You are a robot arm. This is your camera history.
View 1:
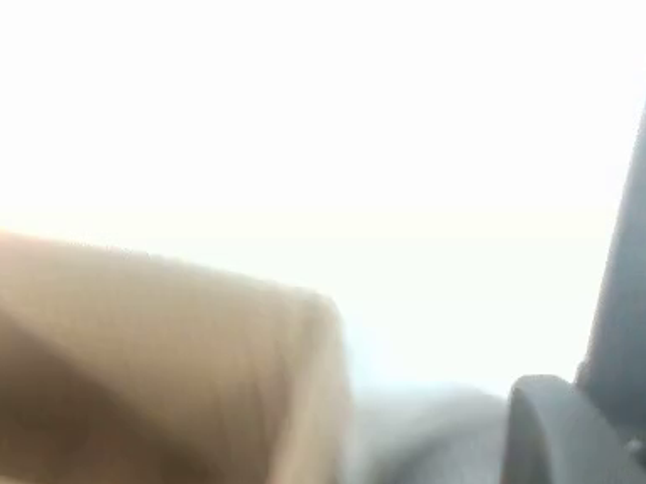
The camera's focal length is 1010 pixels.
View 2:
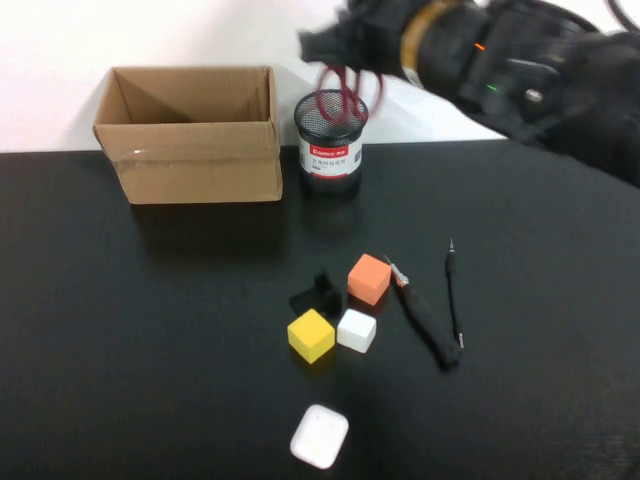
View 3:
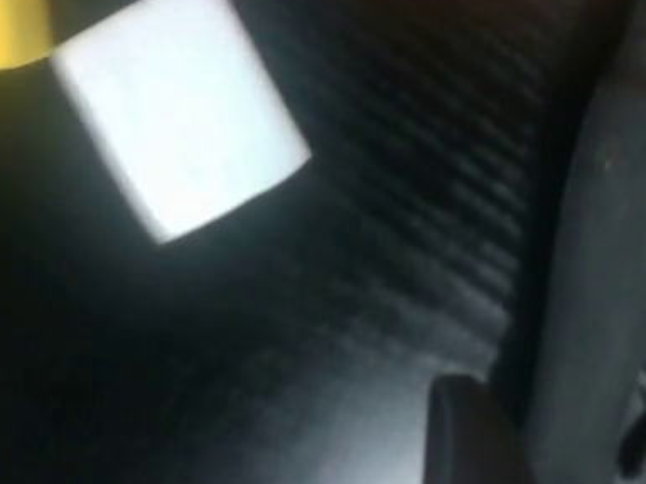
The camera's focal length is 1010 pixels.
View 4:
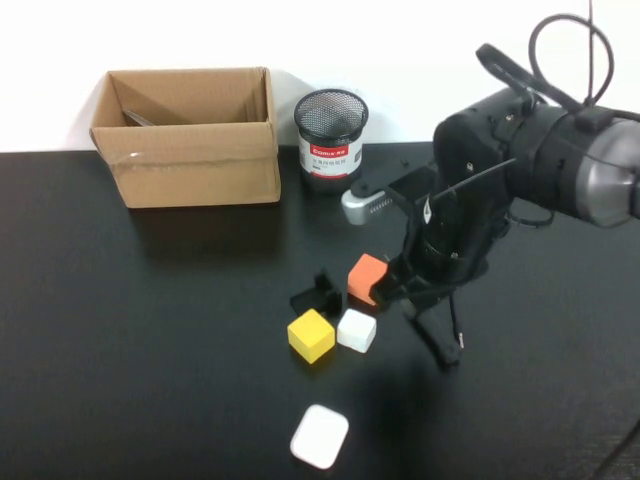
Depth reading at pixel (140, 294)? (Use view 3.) ~0.190 m
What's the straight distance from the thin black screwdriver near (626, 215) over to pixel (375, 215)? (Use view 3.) ~0.045 m
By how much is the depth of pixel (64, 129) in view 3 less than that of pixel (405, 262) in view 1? 0.221 m
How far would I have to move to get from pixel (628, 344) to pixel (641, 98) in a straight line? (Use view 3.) ~0.045 m
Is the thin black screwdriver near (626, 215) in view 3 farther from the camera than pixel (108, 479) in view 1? No
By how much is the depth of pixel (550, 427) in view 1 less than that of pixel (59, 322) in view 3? 0.082 m
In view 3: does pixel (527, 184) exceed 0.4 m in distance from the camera No
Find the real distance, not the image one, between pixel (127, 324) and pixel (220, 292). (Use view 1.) ~0.056 m
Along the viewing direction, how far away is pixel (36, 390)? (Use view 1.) ~0.498 m
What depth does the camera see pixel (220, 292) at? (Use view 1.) ~0.421 m
